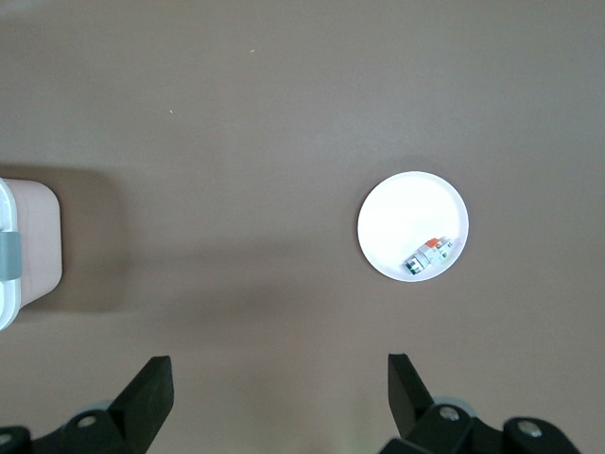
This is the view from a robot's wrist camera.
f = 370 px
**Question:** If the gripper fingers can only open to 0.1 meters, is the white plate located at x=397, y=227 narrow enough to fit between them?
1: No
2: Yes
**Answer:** 1

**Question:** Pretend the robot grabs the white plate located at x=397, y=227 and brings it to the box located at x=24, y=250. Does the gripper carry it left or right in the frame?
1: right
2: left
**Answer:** 2

